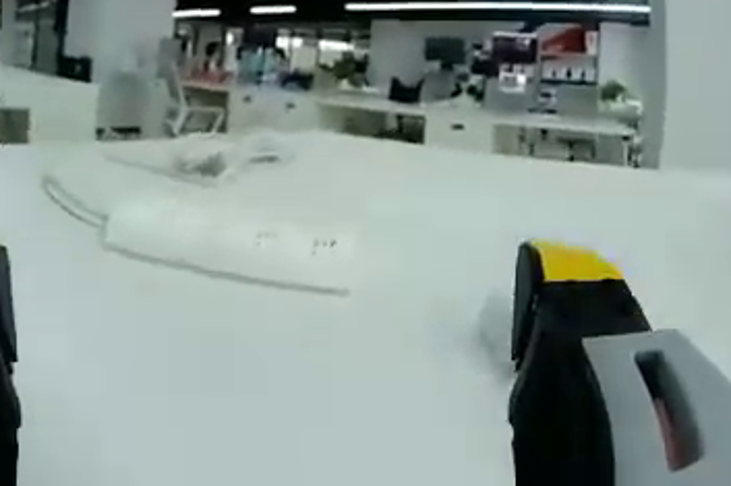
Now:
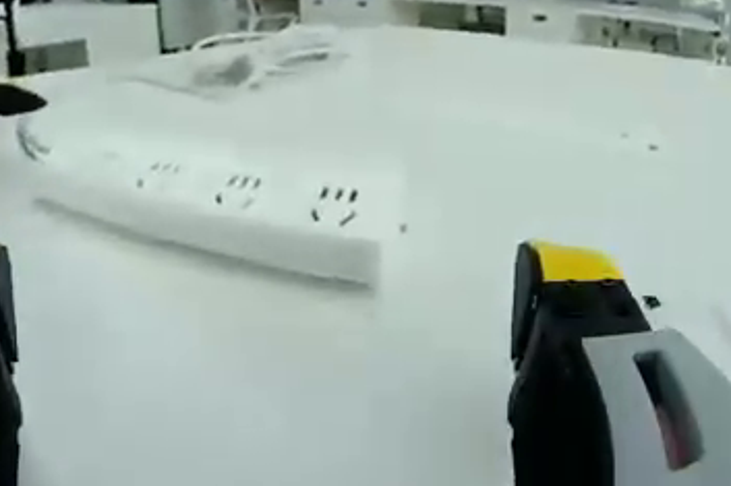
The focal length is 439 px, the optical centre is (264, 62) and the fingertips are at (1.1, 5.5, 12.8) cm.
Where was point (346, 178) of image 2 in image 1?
[323, 233]
